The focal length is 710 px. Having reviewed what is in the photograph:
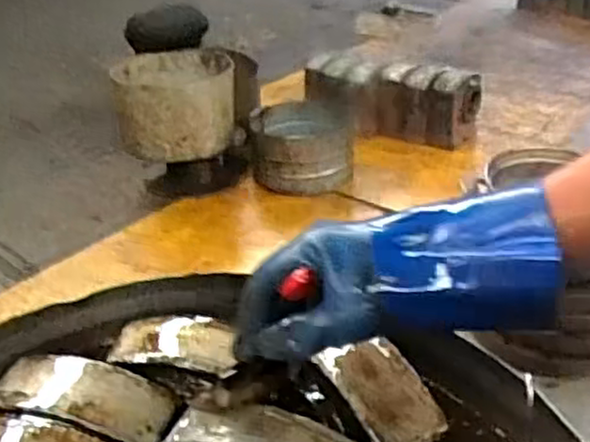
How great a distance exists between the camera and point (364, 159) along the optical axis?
1894 mm

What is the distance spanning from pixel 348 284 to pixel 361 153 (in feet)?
4.952

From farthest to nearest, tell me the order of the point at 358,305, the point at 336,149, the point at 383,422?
the point at 336,149 > the point at 383,422 > the point at 358,305

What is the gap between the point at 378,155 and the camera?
6.306 ft

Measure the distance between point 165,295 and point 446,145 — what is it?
1.378m

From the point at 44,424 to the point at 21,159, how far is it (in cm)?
155.2

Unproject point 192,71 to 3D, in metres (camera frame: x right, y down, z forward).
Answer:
(-0.278, -0.405, 1.928)

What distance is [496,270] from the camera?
1.329 ft

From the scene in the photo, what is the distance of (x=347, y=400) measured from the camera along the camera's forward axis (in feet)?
1.839

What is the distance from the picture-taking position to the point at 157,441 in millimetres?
553

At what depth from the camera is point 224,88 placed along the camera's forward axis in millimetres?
1697

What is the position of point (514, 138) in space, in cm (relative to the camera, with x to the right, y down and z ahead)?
(63.8, -23.9, 207.4)

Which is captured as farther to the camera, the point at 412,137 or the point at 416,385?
the point at 412,137

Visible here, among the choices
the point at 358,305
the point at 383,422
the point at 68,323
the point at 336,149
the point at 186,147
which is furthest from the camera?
the point at 336,149

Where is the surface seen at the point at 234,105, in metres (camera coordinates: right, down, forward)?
(-0.148, -0.283, 1.743)

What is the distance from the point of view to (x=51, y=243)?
1.645 meters

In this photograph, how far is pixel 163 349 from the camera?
619 mm

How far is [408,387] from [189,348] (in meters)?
0.192

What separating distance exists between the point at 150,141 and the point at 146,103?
9.0cm

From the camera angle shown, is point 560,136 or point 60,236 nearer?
point 60,236

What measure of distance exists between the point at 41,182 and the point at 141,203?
282 mm

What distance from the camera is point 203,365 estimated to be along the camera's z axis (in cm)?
60.7
